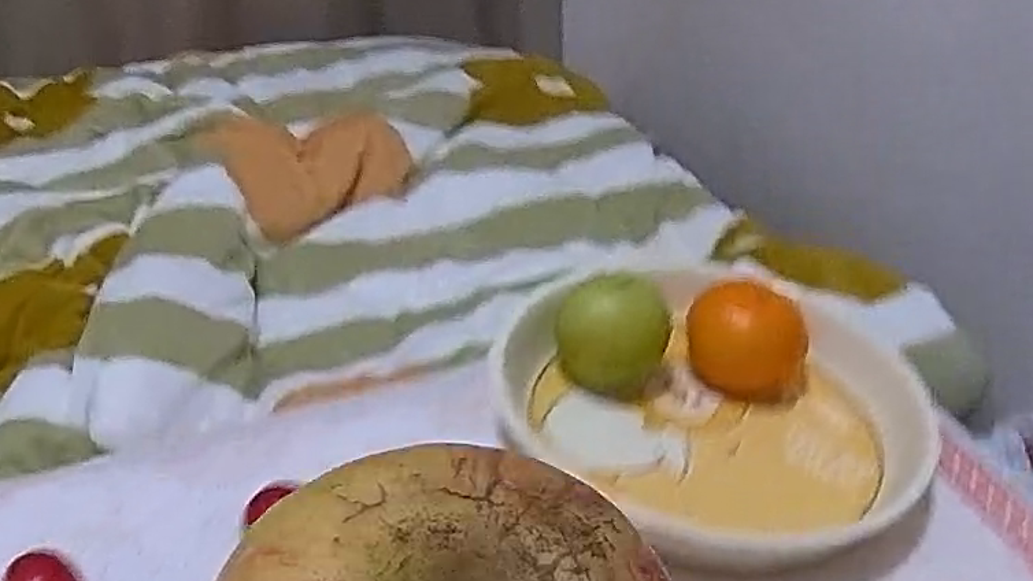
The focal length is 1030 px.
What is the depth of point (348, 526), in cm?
13.0
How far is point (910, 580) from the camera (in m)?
0.390
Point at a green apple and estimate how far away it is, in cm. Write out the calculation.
Location: (615, 321)
Edge pixels: (596, 393), (625, 274)
Apparent size = √((625 - 596)² + (393 - 274)²) = 122 px
True size ≈ 5.5 cm
Depth = focal length · true size / apparent size = 1030 · 5.5 / 122 = 46.4 cm
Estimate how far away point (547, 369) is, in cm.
47.5
